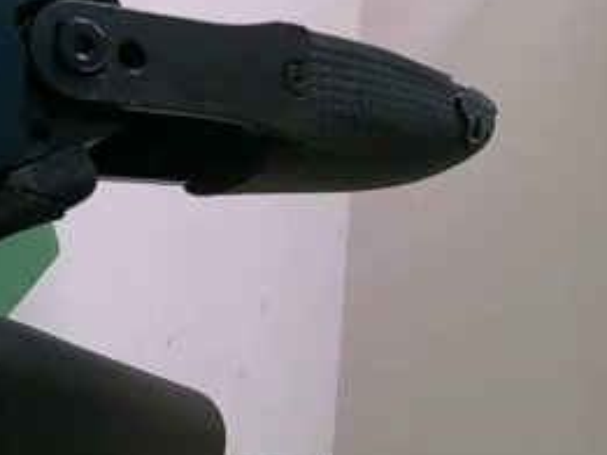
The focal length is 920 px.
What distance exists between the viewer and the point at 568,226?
80.6 cm

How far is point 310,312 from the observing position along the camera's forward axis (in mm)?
658

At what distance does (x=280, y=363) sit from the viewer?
589 millimetres

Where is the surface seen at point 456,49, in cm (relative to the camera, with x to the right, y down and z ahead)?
(13.7, -16.4, 86.1)

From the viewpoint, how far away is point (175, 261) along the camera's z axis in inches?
17.02

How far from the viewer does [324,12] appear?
2.307ft

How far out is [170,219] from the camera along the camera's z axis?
1.401 feet

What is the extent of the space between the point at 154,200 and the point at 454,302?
0.44 metres

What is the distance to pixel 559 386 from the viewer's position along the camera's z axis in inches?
30.41

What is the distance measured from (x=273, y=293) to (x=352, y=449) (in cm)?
24.7

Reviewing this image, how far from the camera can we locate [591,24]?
0.86 meters

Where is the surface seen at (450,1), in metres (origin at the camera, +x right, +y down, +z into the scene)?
(0.134, -0.212, 0.875)

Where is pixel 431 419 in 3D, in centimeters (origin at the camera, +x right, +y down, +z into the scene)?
(9.9, 15.4, 77.4)

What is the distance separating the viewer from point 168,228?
1.390 ft
